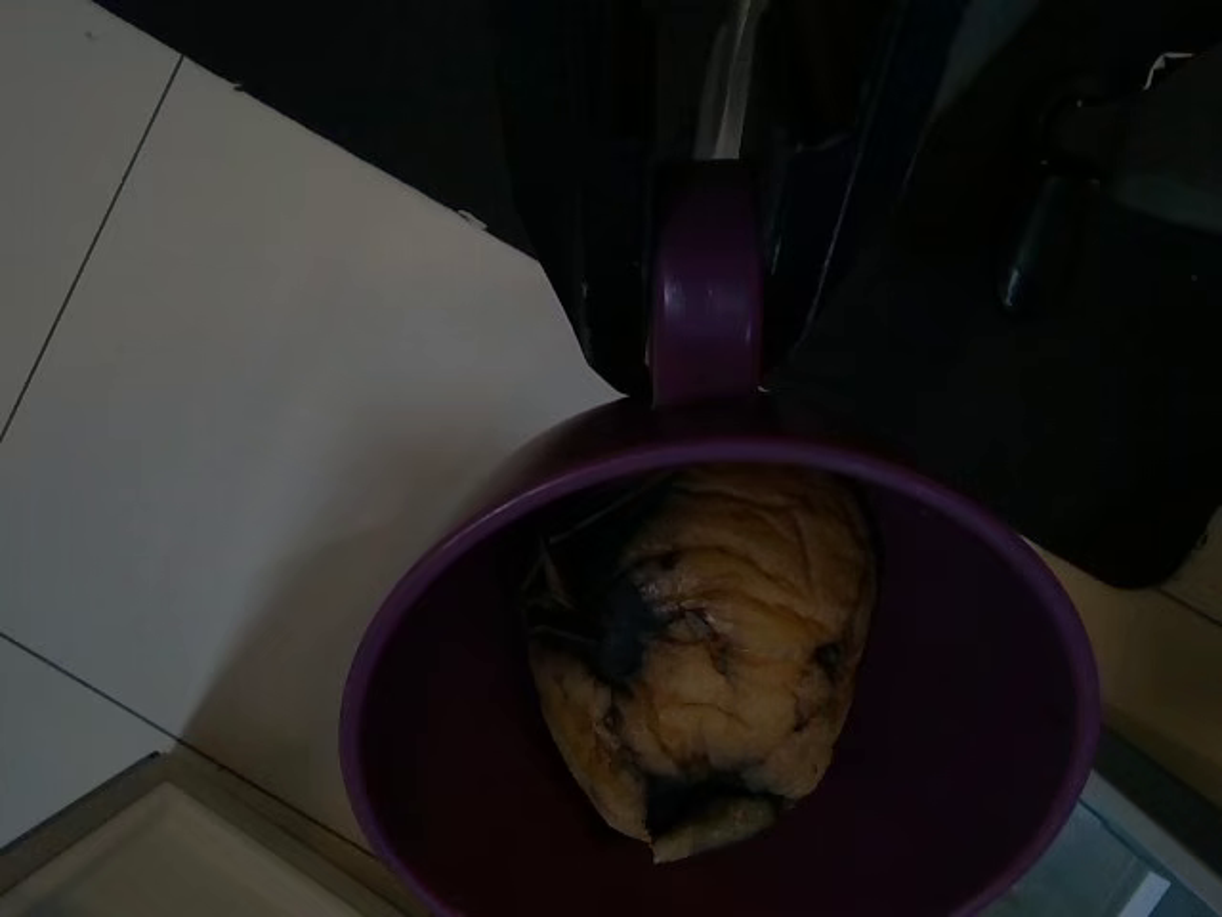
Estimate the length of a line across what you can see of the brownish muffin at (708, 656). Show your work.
Real size ≈ 5.6 cm
Opposite edges: (539, 699), (871, 616)
Apparent size = √((871 − 539)² + (699 − 616)²) = 342 px
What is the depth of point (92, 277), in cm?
63.1
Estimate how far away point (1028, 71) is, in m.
0.621
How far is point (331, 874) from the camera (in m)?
0.582
